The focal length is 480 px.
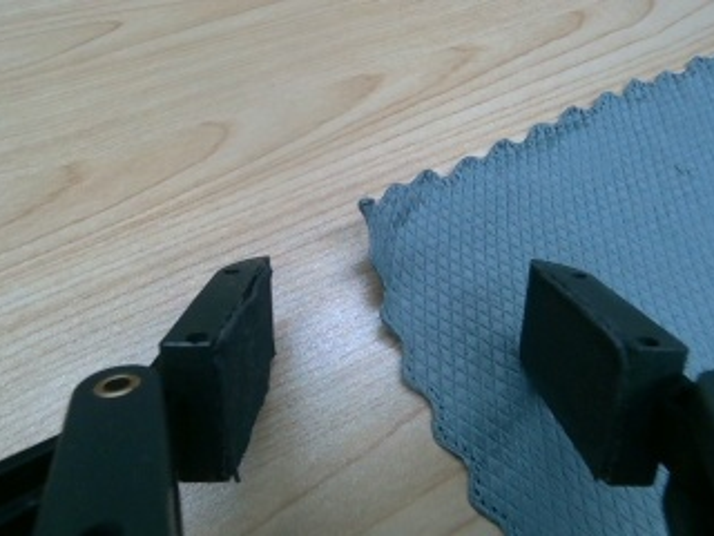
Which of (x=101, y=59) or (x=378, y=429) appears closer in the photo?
(x=378, y=429)

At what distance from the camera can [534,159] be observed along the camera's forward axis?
137 millimetres

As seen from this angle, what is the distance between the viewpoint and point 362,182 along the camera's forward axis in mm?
132

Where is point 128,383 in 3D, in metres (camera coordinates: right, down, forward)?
(-0.031, 0.015, 0.064)

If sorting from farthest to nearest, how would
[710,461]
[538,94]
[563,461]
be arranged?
[538,94] > [563,461] > [710,461]

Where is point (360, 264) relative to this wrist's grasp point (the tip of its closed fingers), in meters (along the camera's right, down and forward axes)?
(-0.008, -0.007, 0.006)

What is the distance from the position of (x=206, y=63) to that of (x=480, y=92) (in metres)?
0.088

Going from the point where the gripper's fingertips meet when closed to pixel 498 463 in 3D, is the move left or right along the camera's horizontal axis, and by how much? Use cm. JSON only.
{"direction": "right", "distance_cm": 1.9}

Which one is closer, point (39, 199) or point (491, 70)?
point (39, 199)

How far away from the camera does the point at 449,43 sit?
16.3 cm

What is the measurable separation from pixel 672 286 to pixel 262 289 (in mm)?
100

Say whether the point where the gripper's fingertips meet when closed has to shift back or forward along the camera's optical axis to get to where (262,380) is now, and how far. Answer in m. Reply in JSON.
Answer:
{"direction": "back", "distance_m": 0.020}

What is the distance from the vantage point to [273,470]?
94 millimetres

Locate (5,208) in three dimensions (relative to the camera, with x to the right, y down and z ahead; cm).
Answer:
(-9.1, -1.5, 12.3)

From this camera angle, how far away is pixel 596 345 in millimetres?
71

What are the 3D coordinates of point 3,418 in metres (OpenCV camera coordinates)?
(-0.072, 0.031, 0.097)

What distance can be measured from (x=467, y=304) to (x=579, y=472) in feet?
0.134

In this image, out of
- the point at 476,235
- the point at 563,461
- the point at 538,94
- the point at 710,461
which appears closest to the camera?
the point at 710,461

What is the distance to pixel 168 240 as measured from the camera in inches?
4.73

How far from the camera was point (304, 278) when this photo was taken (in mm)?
116

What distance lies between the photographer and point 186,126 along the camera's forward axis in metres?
0.140

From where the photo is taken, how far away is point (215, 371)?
0.210 ft

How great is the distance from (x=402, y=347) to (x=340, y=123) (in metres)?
0.072

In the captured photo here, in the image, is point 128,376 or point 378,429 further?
point 378,429

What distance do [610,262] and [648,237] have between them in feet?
0.047

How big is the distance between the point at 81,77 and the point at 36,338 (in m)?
0.089

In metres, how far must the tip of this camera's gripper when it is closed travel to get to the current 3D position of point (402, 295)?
0.002
